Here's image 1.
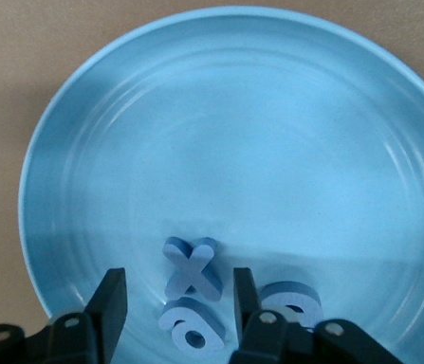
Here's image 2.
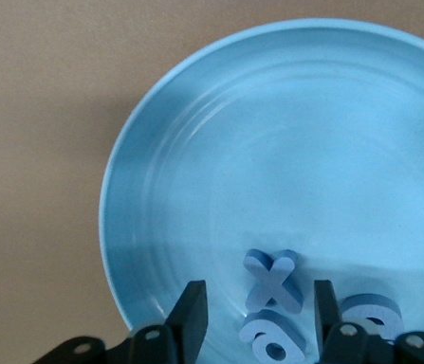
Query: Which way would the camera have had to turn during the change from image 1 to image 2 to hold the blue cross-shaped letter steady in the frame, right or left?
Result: right
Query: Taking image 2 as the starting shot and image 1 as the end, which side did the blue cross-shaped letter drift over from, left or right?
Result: right
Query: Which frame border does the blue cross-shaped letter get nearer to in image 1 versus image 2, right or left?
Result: left
